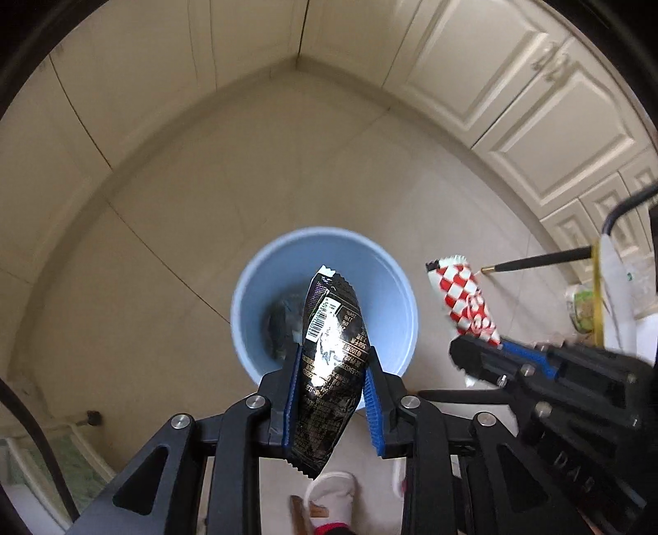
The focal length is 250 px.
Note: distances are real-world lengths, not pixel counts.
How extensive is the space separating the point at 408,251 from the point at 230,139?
0.591 meters

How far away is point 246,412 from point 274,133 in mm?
761

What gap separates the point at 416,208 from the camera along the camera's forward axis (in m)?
0.678

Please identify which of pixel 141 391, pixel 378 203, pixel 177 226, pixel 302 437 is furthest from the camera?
pixel 378 203

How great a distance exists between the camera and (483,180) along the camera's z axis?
798 mm

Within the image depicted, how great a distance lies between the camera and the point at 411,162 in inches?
28.19

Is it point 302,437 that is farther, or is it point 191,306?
point 191,306

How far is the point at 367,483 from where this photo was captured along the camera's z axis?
0.458 meters

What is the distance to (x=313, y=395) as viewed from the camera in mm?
99

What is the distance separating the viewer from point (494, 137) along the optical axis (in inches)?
26.57

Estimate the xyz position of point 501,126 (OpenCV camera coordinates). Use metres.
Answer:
(0.594, -0.569, 0.615)

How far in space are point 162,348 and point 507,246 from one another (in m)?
1.046

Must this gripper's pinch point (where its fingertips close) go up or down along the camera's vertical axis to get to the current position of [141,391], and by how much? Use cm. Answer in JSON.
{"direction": "down", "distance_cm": 19.1}

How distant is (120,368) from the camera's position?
0.423 m

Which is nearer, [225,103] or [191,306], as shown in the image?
[191,306]

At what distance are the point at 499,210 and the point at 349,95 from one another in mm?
690

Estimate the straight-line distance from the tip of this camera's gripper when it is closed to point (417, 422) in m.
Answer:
0.069

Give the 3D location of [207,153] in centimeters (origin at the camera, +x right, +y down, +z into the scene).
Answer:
(-34.2, -37.6, 58.2)

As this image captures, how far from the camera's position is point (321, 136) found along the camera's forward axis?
668 mm

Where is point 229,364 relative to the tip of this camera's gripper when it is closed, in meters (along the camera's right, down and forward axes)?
(-0.206, 0.117, 0.352)

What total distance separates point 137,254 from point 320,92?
2.573ft

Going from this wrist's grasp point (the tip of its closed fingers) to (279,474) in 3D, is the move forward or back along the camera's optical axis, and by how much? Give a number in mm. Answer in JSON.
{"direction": "forward", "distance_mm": 301}

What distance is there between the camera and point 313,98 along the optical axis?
2.316 ft

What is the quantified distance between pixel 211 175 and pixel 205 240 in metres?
0.188

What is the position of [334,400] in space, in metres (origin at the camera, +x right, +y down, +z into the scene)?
(0.002, 0.046, 0.100)

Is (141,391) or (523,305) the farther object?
(523,305)

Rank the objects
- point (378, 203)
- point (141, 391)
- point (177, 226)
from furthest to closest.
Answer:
point (378, 203) > point (177, 226) > point (141, 391)
